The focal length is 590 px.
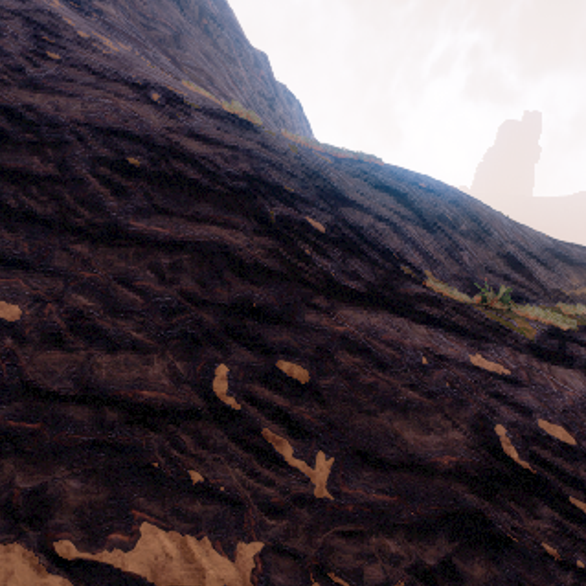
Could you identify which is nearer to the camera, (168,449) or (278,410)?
(168,449)

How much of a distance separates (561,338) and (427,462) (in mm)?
4389

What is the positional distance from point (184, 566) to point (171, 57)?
81.9 ft

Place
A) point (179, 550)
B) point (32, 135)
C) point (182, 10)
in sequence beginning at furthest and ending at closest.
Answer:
point (182, 10)
point (32, 135)
point (179, 550)

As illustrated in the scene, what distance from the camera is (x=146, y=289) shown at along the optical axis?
22.5 feet

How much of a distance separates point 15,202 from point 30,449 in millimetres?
4287

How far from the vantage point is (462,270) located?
11457mm

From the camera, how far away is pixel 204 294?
703 cm

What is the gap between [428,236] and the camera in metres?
11.8

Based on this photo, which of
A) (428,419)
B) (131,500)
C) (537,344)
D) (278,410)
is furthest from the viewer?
(537,344)

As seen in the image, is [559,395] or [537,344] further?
[537,344]

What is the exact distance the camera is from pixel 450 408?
633 centimetres

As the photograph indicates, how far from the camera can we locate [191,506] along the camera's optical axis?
4.33 meters

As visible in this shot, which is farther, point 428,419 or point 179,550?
point 428,419

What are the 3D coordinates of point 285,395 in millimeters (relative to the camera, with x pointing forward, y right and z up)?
(5874, -68, -1037)

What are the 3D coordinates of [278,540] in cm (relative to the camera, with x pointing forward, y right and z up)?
(421, -10, -179)

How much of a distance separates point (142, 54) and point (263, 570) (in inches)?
778

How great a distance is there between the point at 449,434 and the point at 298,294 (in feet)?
8.44

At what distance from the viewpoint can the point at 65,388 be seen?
5202 millimetres

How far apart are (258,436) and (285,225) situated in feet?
14.7

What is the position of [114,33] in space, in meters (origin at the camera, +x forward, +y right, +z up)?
(20.38, -6.09, 8.86)

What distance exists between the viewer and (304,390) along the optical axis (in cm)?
600

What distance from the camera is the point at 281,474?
16.0ft
